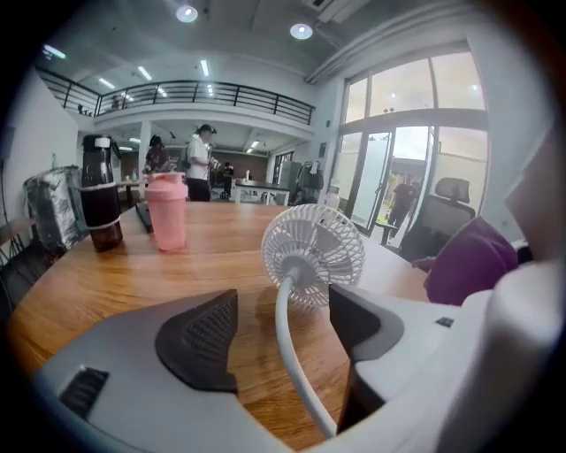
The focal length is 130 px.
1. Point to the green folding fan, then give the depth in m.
I don't see the green folding fan anywhere in the frame.
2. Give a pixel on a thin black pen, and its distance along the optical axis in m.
No thin black pen in view, so I can't say.
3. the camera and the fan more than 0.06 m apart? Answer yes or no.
Yes.
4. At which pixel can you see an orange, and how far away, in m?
I can't find the orange in this picture.
